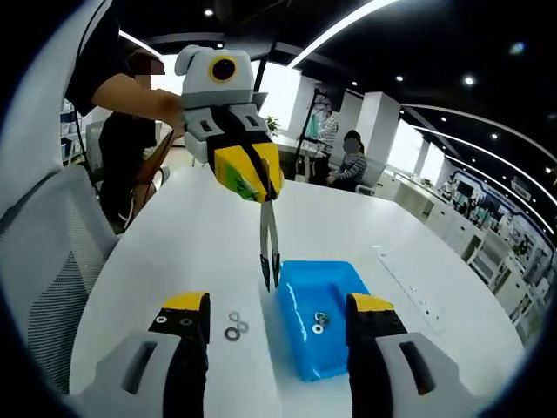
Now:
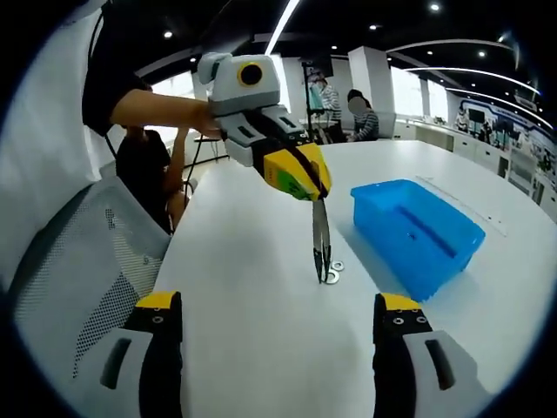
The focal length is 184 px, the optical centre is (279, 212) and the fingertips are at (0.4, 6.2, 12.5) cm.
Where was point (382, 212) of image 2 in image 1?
[304, 288]
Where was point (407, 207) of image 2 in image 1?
[338, 287]
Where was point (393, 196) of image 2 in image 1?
[327, 275]
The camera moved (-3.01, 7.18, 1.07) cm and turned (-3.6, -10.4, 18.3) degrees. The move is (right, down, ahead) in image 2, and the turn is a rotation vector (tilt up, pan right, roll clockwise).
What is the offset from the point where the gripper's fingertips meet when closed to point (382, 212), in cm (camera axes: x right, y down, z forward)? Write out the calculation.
Same point in image 1: (304, 288)
Lens distortion: too large to triangulate
Estimated depth ~ 17.9 cm
Right of the camera ~ 11.2 cm
Down from the camera ~ 0.0 cm
From the fingertips = (right, down, depth) - fingertips = (11.2, 0.0, 17.9) - (0.4, 6.2, 12.5) = (10.8, -6.2, 5.4) cm
Between the fingers? no
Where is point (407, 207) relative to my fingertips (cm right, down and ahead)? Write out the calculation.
Same point in image 1: (338, 287)
Lens distortion: too large to triangulate
Estimated depth ~ 25.3 cm
Right of the camera ~ 21.3 cm
Down from the camera ~ -0.8 cm
From the fingertips = (right, down, depth) - fingertips = (21.3, -0.8, 25.3) - (0.4, 6.2, 12.5) = (20.9, -7.0, 12.8) cm
Between the fingers? no
